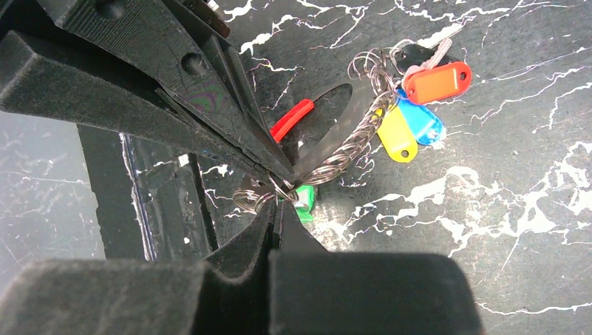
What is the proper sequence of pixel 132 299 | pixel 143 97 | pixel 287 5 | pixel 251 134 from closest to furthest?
pixel 132 299 → pixel 143 97 → pixel 251 134 → pixel 287 5

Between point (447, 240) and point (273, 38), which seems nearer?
point (447, 240)

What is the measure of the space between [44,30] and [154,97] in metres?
0.036

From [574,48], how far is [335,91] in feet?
0.526

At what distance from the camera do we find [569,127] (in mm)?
211

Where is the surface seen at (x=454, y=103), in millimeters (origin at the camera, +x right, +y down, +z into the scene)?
(114, -46, 231)

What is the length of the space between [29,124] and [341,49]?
352mm

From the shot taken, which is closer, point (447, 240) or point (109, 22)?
point (109, 22)

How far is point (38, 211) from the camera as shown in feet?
1.140

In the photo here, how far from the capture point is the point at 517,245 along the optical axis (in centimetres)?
21.8

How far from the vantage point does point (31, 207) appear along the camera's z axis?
351mm

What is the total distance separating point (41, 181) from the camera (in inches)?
13.66

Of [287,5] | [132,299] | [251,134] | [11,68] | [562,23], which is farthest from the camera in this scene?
[287,5]

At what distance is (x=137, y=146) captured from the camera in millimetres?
312

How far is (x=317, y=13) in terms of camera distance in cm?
26.1

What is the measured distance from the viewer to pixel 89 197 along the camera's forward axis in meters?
0.325

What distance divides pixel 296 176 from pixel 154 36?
0.327 feet

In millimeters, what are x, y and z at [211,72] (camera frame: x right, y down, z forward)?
(-31, -35, 118)

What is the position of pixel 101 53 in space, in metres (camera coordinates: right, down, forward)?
(-0.063, -0.037, 0.103)

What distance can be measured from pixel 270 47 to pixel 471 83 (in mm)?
159

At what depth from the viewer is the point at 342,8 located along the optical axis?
25.5cm

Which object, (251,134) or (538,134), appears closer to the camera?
(251,134)

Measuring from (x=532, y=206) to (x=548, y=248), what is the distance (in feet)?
0.095
